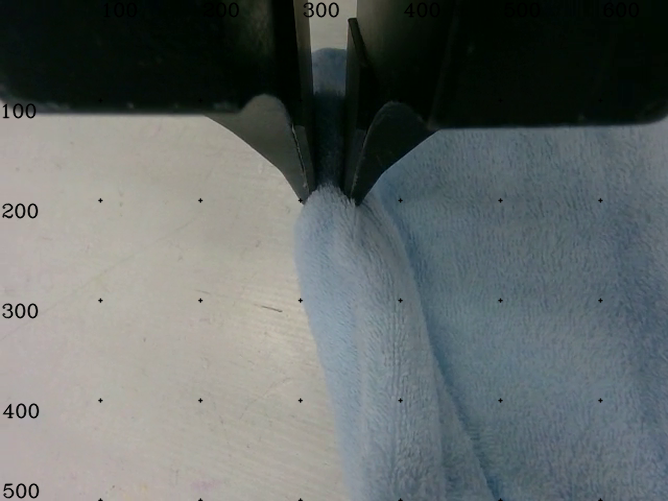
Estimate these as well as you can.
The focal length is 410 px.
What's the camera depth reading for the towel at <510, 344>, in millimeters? 143 millimetres
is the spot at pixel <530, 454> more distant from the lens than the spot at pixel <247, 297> Nope
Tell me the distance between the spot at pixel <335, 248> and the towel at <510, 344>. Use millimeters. 71 millimetres
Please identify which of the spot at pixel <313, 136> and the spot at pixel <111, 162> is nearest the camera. The spot at pixel <313, 136>
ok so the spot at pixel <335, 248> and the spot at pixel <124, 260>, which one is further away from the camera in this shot The spot at pixel <124, 260>
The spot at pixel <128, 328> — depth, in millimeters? 198 millimetres
